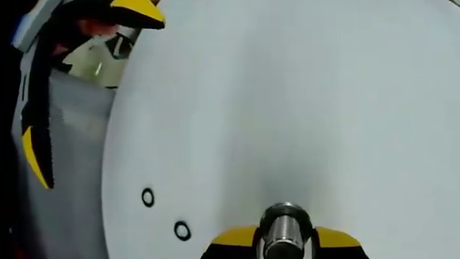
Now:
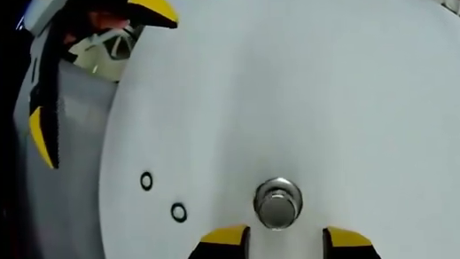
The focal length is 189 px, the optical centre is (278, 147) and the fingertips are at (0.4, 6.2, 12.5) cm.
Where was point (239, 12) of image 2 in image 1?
[241, 10]
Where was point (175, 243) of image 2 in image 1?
out of view
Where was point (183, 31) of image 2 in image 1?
[178, 32]
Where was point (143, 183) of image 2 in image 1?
[145, 200]
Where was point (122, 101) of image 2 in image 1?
[121, 108]
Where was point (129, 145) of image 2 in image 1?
[129, 158]
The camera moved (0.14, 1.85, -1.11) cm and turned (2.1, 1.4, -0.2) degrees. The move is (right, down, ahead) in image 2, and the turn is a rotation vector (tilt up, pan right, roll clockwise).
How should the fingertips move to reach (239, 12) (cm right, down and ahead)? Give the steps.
In image 1: (241, 10)
Lens distortion: too large to triangulate
Depth ~ 19.5 cm
Right of the camera ~ -5.0 cm
Down from the camera ~ -17.4 cm
From the fingertips = (right, down, depth) - fingertips = (-5.0, -17.4, 19.5) - (0.4, 6.2, 12.5) = (-5.4, -23.6, 7.0) cm
Would the fingertips close on that exact spot? no
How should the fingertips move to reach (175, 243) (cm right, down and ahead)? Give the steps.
In image 1: out of view, so can't triangulate
Depth ~ 14.2 cm
Right of the camera ~ -9.7 cm
Down from the camera ~ 9.1 cm
From the fingertips = (right, down, depth) - fingertips = (-9.7, 9.1, 14.2) - (0.4, 6.2, 12.5) = (-10.1, 2.9, 1.7) cm
Would the fingertips close on that exact spot? no
